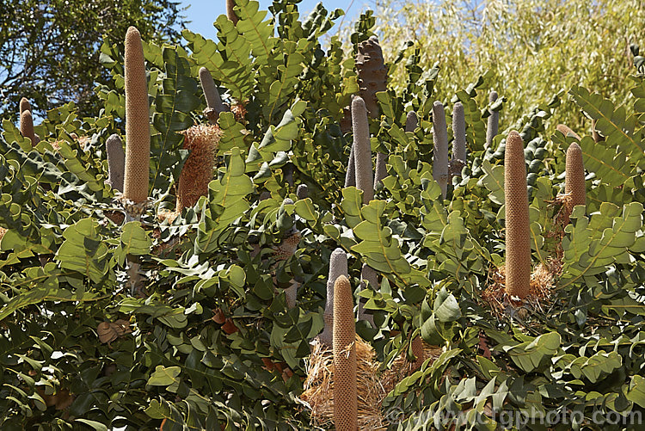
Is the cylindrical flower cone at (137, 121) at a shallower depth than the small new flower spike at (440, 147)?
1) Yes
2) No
1
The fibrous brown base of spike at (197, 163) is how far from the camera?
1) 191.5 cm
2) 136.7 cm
1
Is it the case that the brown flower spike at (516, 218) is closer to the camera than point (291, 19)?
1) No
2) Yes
2
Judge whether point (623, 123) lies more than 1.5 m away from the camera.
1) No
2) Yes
2
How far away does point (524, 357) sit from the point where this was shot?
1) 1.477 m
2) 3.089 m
1
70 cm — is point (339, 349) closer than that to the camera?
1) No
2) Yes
1
